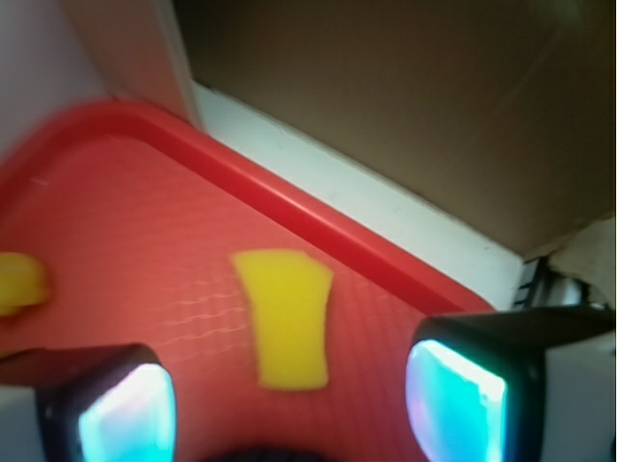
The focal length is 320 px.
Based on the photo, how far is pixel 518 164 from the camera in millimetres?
140

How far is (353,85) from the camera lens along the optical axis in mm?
157

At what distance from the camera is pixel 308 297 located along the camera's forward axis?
6.39 inches

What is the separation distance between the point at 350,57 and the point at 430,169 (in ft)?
0.240

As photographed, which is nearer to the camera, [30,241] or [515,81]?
[515,81]

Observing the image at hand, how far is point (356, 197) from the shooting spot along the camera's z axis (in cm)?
19.3

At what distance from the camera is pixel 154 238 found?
6.81 inches

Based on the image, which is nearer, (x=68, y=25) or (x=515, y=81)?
(x=515, y=81)

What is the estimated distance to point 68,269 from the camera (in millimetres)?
164

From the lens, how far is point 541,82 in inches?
4.29

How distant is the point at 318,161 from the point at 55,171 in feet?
0.530

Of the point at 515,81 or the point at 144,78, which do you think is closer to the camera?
the point at 515,81

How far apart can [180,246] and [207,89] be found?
116 mm

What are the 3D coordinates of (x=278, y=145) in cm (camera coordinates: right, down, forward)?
(-1.0, -5.8, 20.3)

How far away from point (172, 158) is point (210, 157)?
0.030 m

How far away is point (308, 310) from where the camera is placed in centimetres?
16.0

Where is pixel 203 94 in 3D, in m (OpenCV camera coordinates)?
(-0.061, -0.096, 0.213)

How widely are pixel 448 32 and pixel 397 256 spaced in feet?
0.327

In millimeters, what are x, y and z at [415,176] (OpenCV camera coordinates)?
(71, -34, 182)

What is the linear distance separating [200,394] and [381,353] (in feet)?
0.298

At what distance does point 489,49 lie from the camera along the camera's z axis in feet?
0.363
